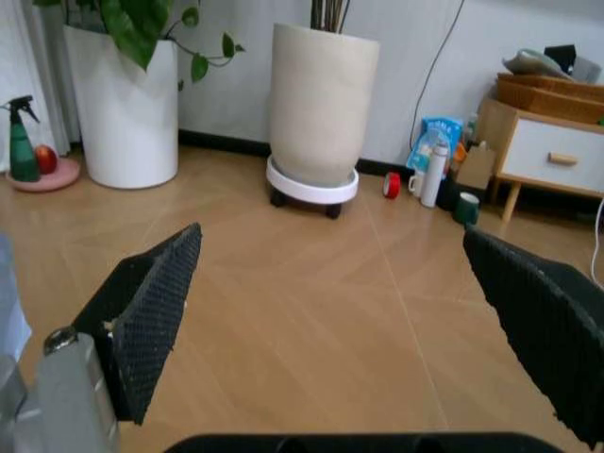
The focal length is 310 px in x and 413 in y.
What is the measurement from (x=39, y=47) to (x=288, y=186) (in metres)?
0.979

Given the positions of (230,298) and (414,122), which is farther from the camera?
(414,122)

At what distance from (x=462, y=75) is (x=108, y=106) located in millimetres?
1600

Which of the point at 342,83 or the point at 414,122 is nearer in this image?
the point at 342,83

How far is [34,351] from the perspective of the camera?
625 millimetres

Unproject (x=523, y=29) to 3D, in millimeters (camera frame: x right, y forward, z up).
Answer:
(1097, 1485, 723)

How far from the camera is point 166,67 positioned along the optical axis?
3.656 ft

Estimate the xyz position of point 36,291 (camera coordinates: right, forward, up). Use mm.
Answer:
(-648, 743, -119)

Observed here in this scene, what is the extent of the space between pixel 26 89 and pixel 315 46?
104.1cm

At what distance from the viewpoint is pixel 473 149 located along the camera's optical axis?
1371mm

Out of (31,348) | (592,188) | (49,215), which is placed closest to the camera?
(31,348)

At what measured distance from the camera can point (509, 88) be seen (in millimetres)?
1415

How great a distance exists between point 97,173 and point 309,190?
805mm

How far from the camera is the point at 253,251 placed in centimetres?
100.2

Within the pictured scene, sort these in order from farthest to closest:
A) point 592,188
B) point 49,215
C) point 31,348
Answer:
point 592,188, point 49,215, point 31,348

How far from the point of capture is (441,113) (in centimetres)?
160.9

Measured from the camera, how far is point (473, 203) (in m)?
1.342

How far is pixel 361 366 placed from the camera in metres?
0.723

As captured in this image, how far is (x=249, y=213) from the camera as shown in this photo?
117.6cm

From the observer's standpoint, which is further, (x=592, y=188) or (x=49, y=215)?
(x=592, y=188)

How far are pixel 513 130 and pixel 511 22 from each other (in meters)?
0.468

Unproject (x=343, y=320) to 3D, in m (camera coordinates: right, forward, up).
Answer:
(0.120, 0.825, -0.189)

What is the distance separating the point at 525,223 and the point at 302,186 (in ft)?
3.832
